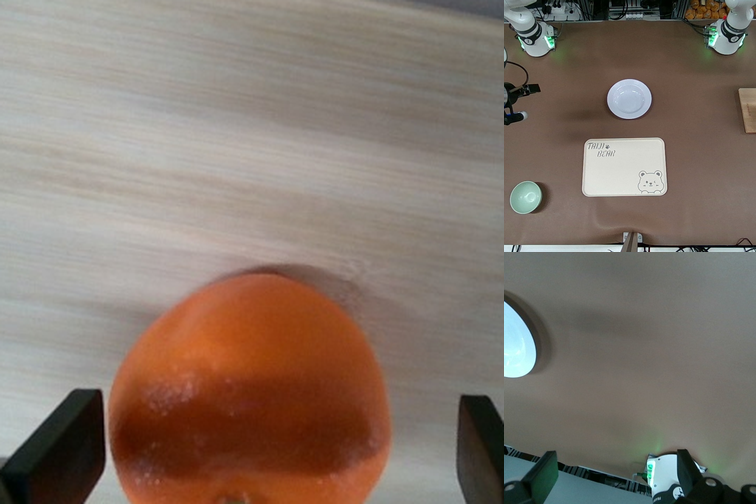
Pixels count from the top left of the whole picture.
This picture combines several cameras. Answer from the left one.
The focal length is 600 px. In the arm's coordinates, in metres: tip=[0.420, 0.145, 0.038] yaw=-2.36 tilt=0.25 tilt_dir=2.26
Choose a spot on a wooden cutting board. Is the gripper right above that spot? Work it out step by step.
Wooden cutting board: pixel (286, 147)
Spot straight below the gripper: (281, 427)
Gap right in the picture ≈ 0.002 m
Gap up in the picture ≈ 0.071 m
Picture right, in the arm's axes = (cos(yaw), sin(yaw)) = (cos(-2.36), sin(-2.36)) = (-0.710, -0.704)
Picture up, in the arm's axes = (-sin(yaw), cos(yaw)) = (0.704, -0.710)
Move = gap right · picture right + gap up · picture up = 0.002 · (-0.710, -0.704) + 0.071 · (0.704, -0.710) = (0.049, -0.052) m
Target = tip + move = (0.420, 0.145) + (0.049, -0.052) = (0.469, 0.093) m
Distance to move = √(0.049² + (-0.052)²) = 0.071 m
Lined up (within 0.02 m)? 0.071 ≥ 0.02, so no
